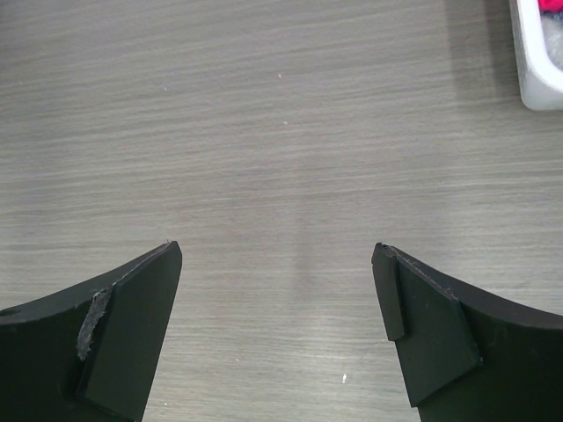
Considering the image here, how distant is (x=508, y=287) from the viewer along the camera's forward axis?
31.9cm

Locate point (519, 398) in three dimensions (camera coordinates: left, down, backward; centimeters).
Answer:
(-4.4, 3.5, -6.4)

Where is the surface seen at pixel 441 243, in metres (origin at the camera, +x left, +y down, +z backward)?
(-0.157, 0.032, -0.340)

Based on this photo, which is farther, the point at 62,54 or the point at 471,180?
the point at 62,54

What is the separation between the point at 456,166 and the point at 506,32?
160 millimetres

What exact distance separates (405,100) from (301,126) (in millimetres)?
118

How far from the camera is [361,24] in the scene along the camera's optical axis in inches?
16.01

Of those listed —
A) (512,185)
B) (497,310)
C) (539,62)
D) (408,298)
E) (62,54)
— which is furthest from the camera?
(62,54)

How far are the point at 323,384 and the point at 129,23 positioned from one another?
1.739 feet

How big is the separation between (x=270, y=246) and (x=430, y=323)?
28.5 centimetres

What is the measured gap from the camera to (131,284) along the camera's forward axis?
4.02 inches

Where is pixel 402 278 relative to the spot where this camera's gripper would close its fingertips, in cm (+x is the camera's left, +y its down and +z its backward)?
(-4.5, 0.6, 2.9)

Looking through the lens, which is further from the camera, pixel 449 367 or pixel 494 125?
pixel 494 125

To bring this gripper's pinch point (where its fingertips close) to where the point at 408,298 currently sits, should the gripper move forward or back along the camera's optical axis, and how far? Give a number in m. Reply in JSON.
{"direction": "back", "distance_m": 0.035}

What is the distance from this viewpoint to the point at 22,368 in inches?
2.41

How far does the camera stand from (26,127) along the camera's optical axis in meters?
0.489

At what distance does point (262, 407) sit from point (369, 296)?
0.155m

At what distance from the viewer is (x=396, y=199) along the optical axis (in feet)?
1.173

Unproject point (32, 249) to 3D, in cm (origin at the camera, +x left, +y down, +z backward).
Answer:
(32.6, 5.0, -44.4)

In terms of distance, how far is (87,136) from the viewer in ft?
1.516

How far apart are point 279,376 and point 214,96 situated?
1.093 feet

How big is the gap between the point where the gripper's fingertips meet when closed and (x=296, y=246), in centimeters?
22.2

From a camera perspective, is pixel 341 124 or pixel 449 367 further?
pixel 341 124

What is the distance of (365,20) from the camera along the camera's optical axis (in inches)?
15.99

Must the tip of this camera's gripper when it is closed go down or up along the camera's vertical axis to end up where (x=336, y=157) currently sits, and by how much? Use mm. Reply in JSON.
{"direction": "up", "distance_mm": 76}

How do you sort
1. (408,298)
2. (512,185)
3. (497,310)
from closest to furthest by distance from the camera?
(497,310) → (408,298) → (512,185)

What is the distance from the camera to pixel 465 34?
37.6 centimetres
